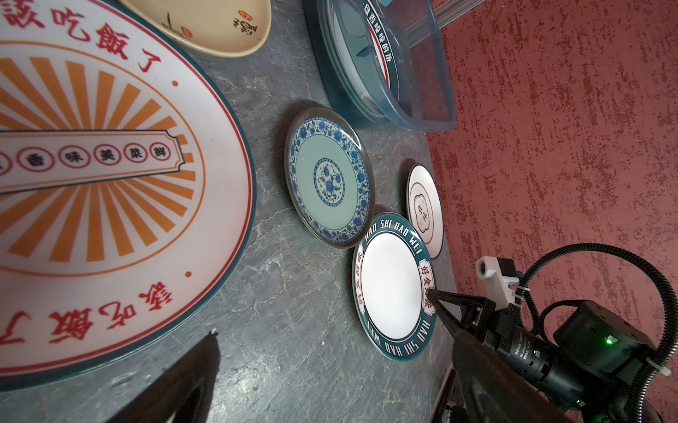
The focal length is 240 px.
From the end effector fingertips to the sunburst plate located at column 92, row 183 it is 15.0cm.
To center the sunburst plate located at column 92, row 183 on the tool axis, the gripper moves 13.0cm left and 4.2cm up.
